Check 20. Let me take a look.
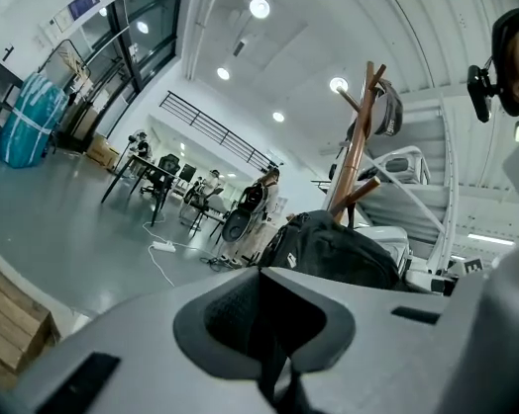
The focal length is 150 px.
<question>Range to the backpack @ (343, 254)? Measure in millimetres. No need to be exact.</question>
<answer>approx. 232 millimetres</answer>
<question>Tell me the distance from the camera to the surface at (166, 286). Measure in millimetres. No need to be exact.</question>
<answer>approx. 925 millimetres</answer>
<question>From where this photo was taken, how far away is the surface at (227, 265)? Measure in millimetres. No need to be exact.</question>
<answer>approx. 1896 millimetres</answer>
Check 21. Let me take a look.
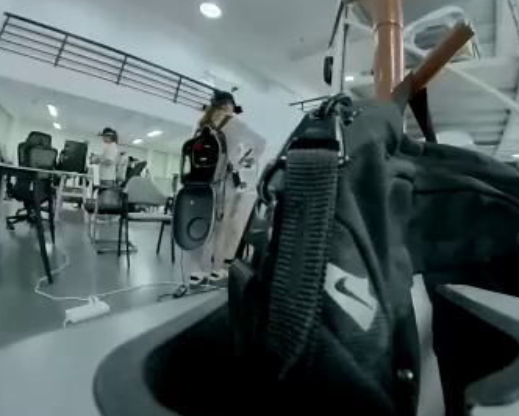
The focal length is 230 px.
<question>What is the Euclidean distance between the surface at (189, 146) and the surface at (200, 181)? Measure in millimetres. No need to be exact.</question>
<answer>approx. 268 millimetres</answer>
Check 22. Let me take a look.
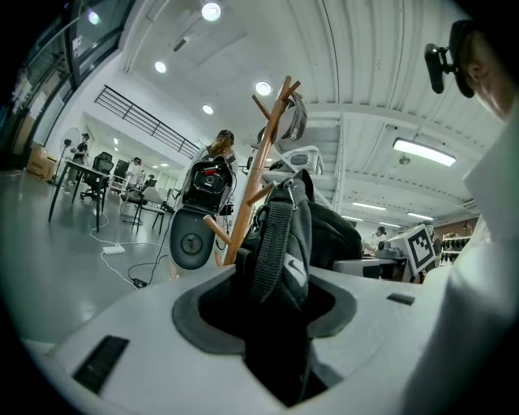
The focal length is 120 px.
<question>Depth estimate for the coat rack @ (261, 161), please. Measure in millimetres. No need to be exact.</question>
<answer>approx. 319 millimetres</answer>
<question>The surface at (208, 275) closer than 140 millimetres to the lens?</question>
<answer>yes</answer>
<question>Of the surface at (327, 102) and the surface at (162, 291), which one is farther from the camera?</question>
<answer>the surface at (327, 102)</answer>
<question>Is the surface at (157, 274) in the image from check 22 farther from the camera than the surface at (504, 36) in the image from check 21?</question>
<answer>yes</answer>
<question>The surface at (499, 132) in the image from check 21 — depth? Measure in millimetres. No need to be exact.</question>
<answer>approx. 703 millimetres</answer>
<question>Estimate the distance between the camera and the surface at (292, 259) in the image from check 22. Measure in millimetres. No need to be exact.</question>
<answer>approx. 86 millimetres</answer>
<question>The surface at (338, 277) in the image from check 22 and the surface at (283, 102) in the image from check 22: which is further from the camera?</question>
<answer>the surface at (283, 102) in the image from check 22</answer>
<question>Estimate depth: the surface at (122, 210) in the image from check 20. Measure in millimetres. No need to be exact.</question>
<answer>approx. 1560 millimetres</answer>
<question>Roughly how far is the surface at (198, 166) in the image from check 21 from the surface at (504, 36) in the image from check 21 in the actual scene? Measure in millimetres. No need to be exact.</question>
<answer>approx. 1905 millimetres</answer>
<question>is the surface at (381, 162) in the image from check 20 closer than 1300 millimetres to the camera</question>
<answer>yes</answer>
